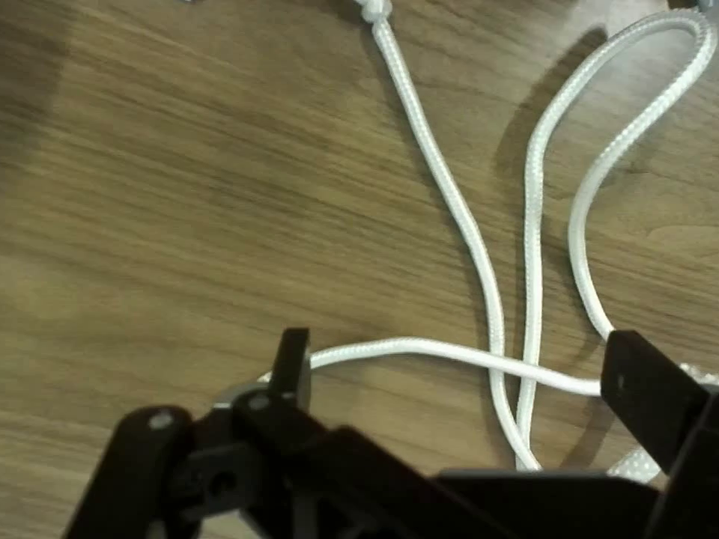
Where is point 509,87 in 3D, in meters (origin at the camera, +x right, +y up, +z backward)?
(0.057, 0.070, -0.211)

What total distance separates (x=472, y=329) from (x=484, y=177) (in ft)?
0.214

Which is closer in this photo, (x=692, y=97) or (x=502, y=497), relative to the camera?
(x=502, y=497)

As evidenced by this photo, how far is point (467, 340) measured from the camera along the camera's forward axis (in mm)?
239

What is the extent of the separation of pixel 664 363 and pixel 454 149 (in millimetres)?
112

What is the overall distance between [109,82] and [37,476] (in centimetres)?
16.0

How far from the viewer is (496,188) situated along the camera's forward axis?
22.1cm

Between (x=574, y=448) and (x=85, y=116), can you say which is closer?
(x=85, y=116)

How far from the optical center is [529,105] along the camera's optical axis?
0.214 m

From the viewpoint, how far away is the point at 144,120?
0.636ft

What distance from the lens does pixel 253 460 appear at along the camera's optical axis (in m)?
0.112

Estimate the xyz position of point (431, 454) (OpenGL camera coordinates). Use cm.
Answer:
(3.3, -8.6, -25.4)

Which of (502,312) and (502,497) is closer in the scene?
(502,497)

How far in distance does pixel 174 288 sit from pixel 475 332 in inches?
4.98

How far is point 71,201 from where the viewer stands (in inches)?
7.77

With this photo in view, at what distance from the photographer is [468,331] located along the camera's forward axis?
0.238 m

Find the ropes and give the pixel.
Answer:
(533,247)

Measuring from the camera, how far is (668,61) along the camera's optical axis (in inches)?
8.57
